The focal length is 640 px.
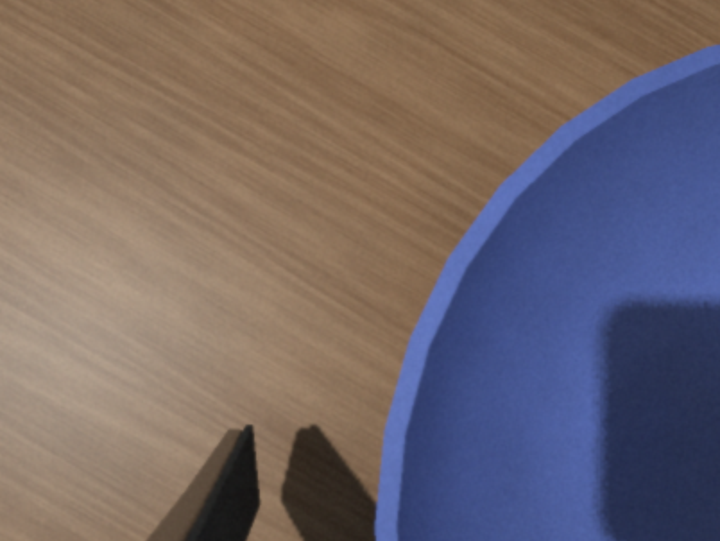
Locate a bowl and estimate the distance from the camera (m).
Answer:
(685,400), 0.112 m

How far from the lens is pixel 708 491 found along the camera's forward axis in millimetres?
109

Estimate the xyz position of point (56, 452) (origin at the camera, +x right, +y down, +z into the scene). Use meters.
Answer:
(-0.054, 0.033, 0.117)

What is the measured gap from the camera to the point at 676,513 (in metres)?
0.109

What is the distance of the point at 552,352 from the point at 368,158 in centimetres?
5.0

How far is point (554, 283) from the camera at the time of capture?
10.7 cm

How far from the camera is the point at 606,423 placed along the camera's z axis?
112 millimetres

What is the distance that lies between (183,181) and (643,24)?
9.6cm

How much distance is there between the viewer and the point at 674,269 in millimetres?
114

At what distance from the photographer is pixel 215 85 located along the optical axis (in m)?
0.129

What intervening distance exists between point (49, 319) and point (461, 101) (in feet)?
0.286

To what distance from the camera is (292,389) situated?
11.8cm

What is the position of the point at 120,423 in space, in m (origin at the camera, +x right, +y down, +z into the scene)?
(-0.043, 0.028, 0.118)

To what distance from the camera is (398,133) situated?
12.6cm
